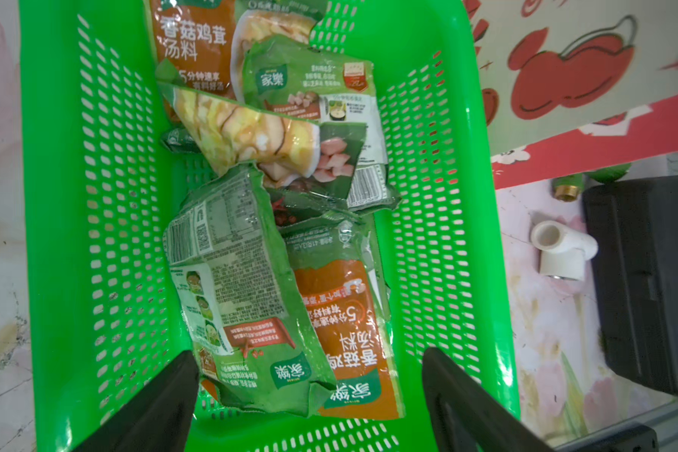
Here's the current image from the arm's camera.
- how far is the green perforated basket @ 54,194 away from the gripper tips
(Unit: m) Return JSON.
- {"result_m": 0.135}
